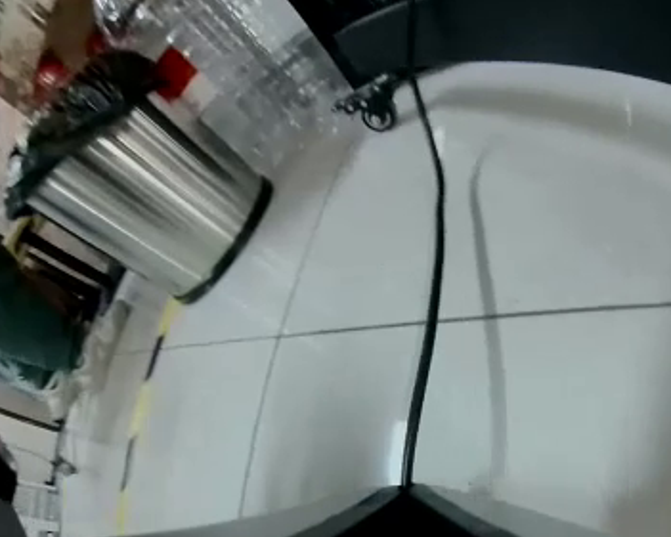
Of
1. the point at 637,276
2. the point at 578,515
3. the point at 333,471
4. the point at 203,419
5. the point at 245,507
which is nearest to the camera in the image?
the point at 578,515

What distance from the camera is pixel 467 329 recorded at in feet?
0.49

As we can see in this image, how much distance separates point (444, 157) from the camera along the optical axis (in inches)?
10.04

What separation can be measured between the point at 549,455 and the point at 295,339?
20.1cm

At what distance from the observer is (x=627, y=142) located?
149 mm

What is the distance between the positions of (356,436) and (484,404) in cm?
8.2

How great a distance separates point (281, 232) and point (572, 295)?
0.31m

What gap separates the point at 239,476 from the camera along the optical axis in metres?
0.20

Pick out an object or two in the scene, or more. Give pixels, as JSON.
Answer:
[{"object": "cable", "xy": [429, 346]}]

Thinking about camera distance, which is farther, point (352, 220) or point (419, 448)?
point (352, 220)

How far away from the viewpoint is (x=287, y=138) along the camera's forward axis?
551 millimetres

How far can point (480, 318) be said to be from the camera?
0.15 meters

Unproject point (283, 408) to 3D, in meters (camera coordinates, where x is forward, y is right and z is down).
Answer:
(0.208, -0.043, 0.103)

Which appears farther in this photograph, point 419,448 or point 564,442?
point 419,448

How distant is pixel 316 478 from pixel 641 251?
242 millimetres

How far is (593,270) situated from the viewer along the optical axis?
0.12 meters

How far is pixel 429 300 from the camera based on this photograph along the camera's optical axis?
0.18m

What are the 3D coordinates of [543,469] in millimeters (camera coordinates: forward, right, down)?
(83, 88, 84)
